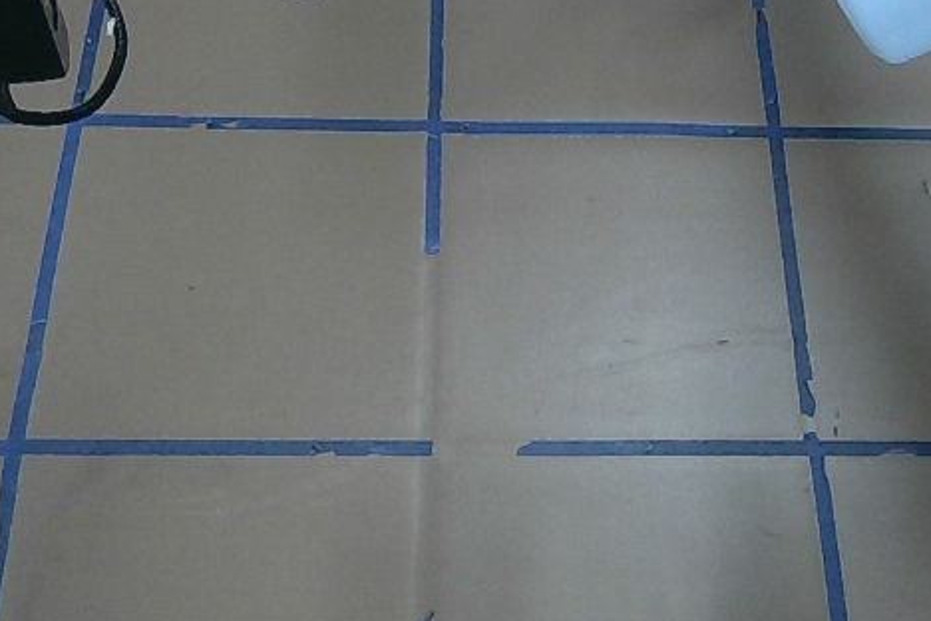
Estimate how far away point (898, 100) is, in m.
0.99
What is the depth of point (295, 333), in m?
0.89
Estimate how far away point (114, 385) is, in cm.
86.5
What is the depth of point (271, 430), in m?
0.85
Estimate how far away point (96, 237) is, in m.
0.91
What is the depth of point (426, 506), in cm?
83.3
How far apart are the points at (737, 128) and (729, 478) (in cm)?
26.1
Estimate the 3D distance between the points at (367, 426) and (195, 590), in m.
0.14
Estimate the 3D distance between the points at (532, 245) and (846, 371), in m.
0.22
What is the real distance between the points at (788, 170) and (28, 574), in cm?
55.2
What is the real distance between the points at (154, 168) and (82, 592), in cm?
29.0
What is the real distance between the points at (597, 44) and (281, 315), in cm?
30.5
